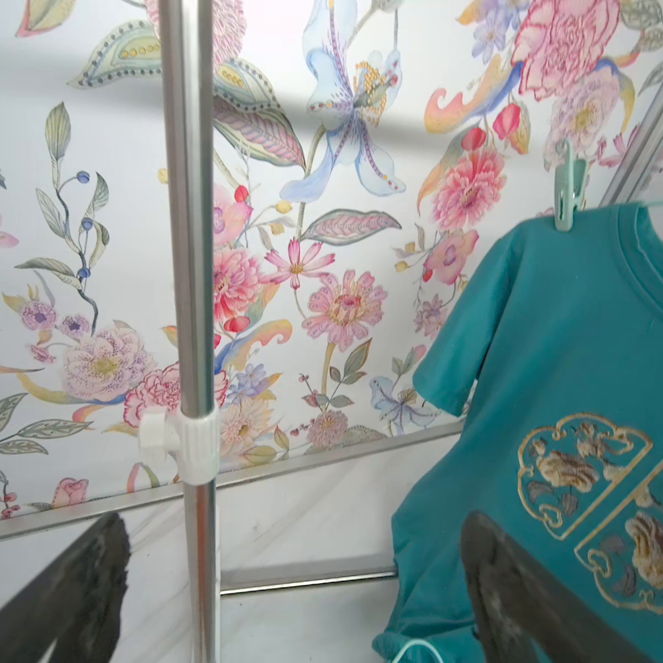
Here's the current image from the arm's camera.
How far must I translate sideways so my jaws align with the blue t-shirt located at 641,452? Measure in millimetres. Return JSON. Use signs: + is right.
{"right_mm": 276}
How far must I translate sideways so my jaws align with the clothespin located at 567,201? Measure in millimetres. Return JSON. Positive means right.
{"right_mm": 252}
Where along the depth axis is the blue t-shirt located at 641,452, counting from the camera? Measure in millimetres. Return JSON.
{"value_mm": 296}
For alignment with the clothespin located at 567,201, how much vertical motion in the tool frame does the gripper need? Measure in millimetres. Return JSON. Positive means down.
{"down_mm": -27}
